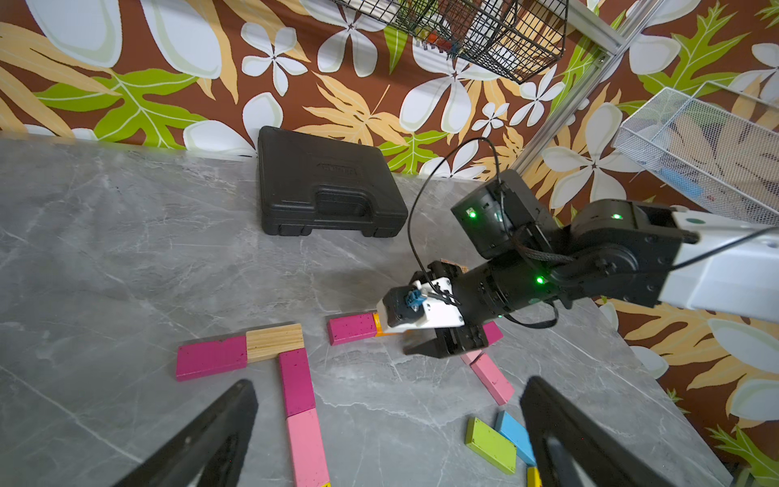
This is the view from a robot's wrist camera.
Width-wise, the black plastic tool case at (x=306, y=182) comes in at 23 cm.
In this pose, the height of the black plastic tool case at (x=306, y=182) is 7 cm.
